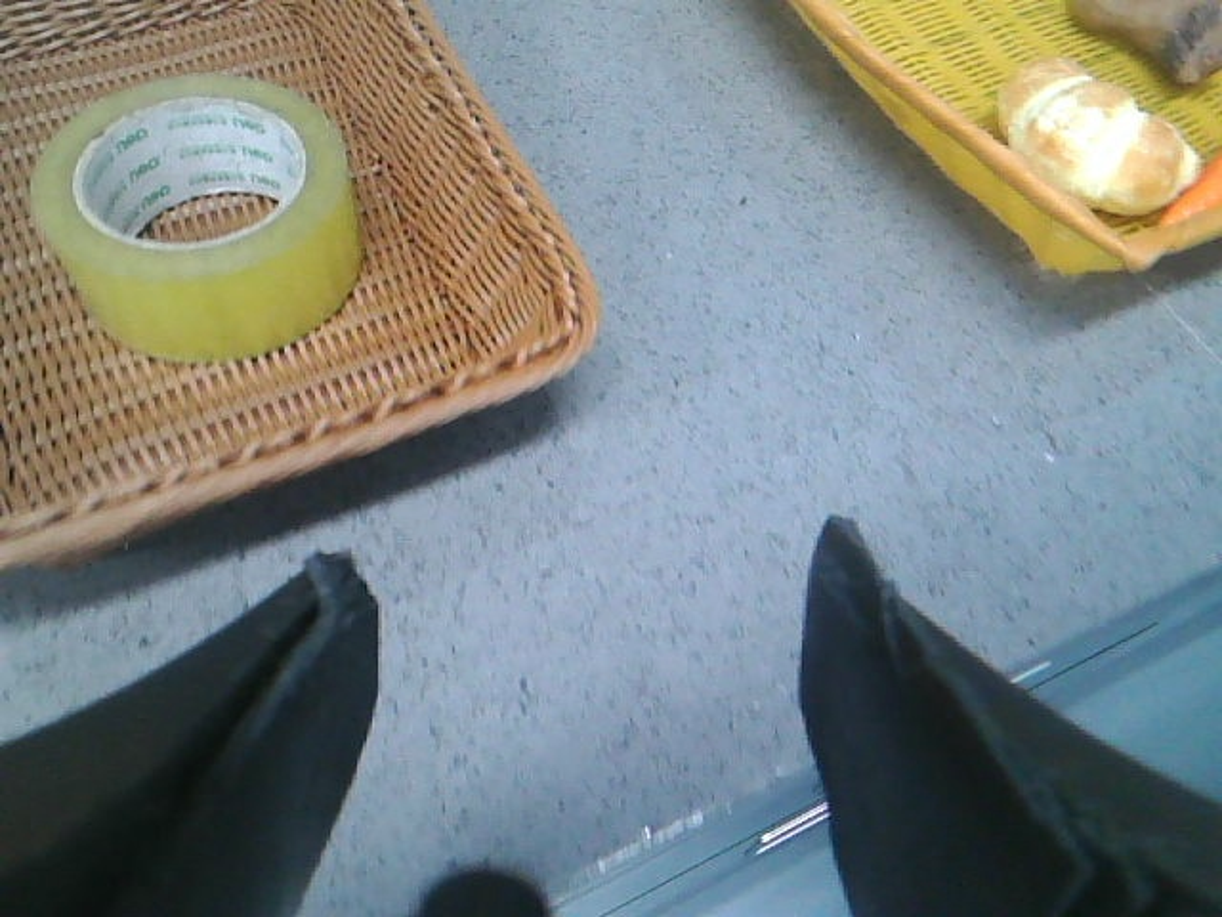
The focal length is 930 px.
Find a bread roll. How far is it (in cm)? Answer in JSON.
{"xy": [1079, 128], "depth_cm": 41.2}
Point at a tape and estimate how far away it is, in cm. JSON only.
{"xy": [159, 144], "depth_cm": 37.4}
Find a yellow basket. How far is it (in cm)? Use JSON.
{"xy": [930, 58], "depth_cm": 51.6}
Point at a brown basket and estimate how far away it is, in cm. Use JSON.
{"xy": [472, 306], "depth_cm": 38.0}
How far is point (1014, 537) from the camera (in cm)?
36.2
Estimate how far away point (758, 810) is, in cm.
30.0
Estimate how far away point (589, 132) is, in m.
0.47
